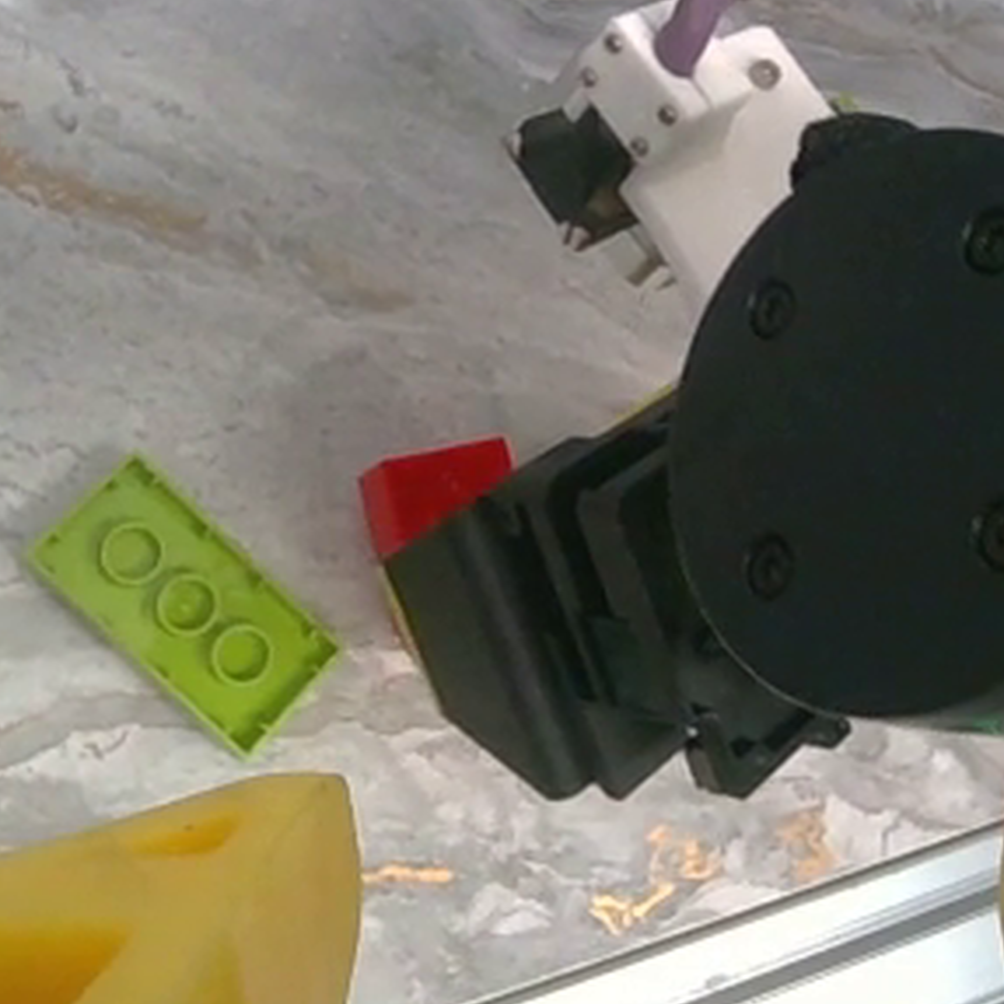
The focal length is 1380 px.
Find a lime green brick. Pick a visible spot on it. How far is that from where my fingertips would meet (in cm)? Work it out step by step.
Where the fingertips would meet: pixel (679, 847), depth ≈ 9.3 cm
Lime green brick: pixel (134, 557), depth ≈ 29.5 cm
Forward = object depth - fingertip depth = 29.5 - 9.3 = 20.2 cm
Right of the fingertips ≈ -11.5 cm
Down from the fingertips ≈ 1.4 cm
Straight-line distance = √(forward² + right² + down²) = √(20.2² + (-11.5)² + 1.4²) = 23.3 cm
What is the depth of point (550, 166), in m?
0.24
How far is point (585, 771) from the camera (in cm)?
24.9
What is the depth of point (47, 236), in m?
0.31
